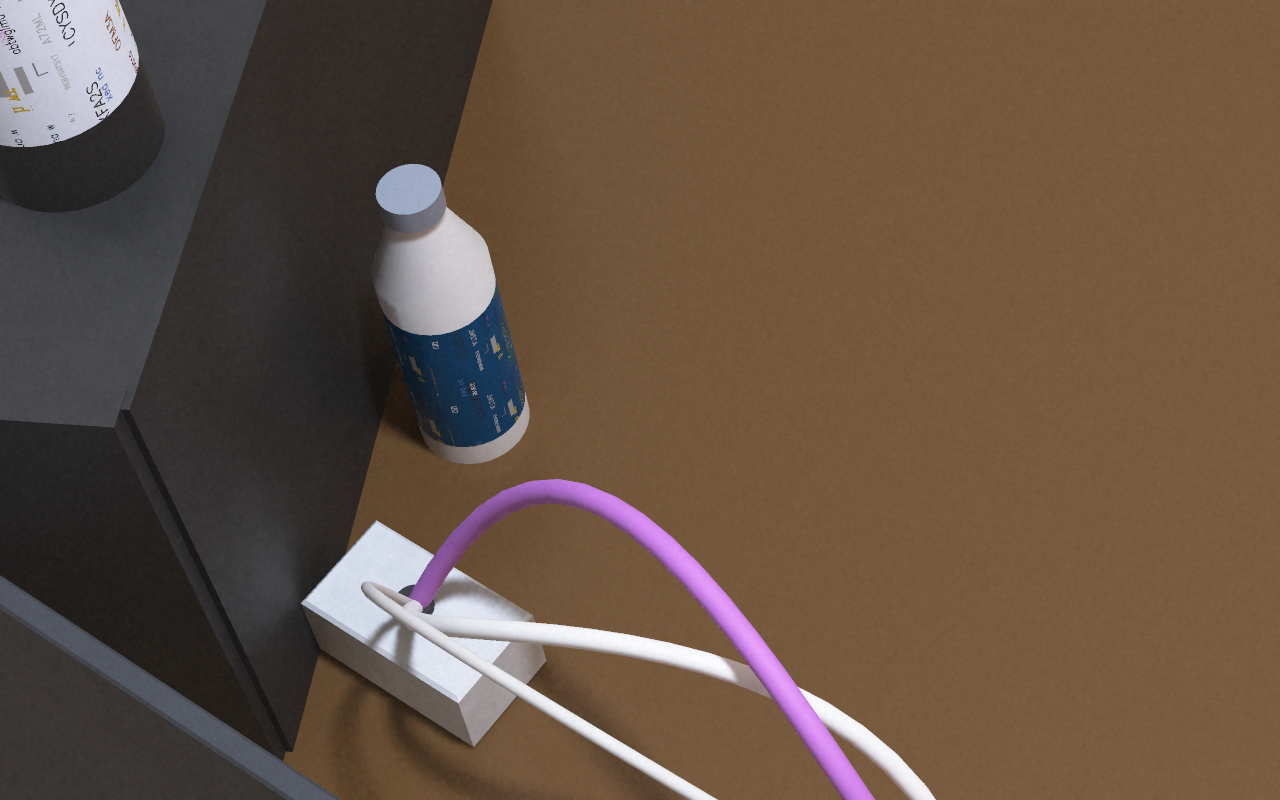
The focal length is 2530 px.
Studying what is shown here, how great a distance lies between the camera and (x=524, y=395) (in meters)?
1.27

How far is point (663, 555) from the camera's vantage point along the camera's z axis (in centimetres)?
98.2

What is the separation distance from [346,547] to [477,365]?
0.386 ft

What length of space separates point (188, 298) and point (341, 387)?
21.3cm

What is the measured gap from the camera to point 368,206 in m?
1.25

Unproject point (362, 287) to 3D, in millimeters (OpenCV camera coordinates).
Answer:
(-136, -55, 1246)

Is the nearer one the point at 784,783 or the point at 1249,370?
the point at 784,783

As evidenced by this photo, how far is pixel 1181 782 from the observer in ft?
3.68

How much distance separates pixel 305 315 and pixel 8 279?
183mm

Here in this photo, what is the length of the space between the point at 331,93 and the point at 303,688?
0.917 ft

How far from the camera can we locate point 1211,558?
1.19 meters

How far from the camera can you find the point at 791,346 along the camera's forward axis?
50.74 inches

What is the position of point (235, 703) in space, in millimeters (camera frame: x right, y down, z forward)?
(-181, 136, 1132)

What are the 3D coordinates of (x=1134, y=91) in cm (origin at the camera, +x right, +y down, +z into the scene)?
(26.6, -16.6, 136.2)

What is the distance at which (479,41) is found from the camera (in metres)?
1.44

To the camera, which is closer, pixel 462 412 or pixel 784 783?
pixel 784 783

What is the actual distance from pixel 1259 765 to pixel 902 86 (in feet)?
1.45

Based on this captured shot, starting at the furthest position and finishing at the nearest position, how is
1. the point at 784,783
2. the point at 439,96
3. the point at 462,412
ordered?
1. the point at 439,96
2. the point at 462,412
3. the point at 784,783

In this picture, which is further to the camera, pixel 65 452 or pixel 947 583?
pixel 947 583

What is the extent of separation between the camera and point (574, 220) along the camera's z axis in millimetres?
1355

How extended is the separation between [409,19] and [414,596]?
31.7 cm

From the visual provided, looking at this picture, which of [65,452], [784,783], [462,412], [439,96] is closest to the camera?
[65,452]

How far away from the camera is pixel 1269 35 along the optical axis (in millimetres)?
1375
